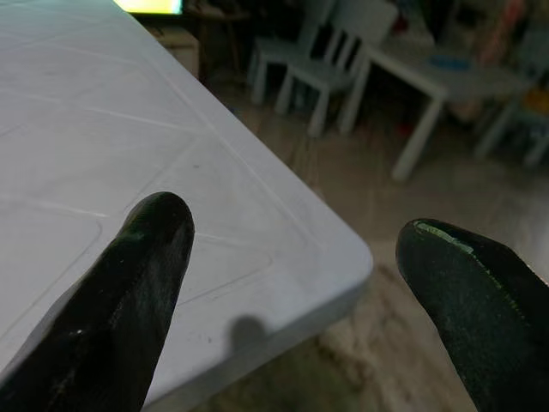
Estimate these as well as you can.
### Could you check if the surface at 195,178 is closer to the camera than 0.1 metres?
nope

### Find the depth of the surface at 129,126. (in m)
0.282 metres

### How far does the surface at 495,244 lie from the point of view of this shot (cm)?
7.6 centimetres

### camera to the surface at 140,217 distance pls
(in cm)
8.4 centimetres

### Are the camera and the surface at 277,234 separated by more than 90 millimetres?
yep

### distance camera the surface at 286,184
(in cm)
25.7 centimetres

